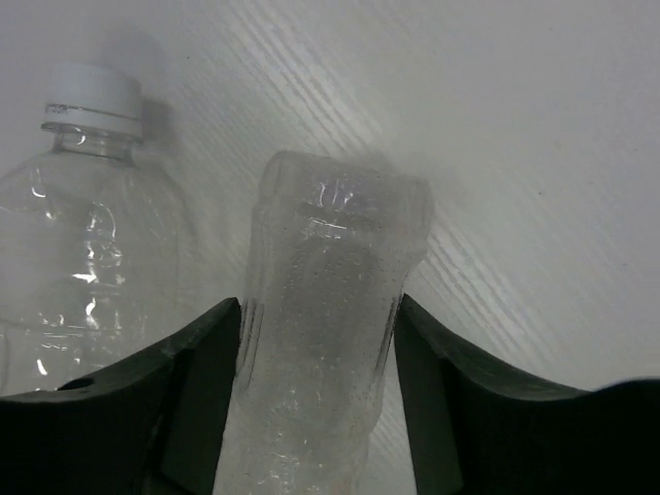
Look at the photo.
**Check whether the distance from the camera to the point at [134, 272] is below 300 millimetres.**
Yes.

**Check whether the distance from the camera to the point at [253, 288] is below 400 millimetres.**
Yes.

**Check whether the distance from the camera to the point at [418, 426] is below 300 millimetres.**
Yes.

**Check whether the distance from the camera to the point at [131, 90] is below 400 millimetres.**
Yes.

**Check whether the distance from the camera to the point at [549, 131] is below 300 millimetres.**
Yes.

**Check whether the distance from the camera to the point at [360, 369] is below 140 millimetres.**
No.

